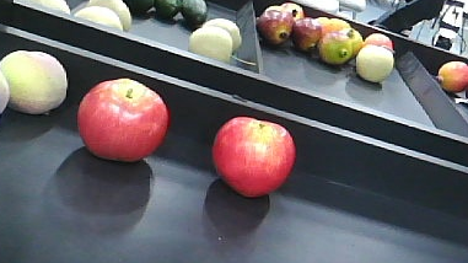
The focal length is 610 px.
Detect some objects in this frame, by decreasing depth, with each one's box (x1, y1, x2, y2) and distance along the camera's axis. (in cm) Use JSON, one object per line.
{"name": "red apple", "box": [364, 32, 394, 52], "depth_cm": 149.4}
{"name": "red apple", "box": [291, 17, 322, 52], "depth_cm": 138.0}
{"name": "red apple", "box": [255, 9, 295, 45], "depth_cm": 134.3}
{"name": "red apple", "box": [213, 117, 296, 198], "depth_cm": 68.7}
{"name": "red apple", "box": [77, 79, 170, 162], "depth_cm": 65.9}

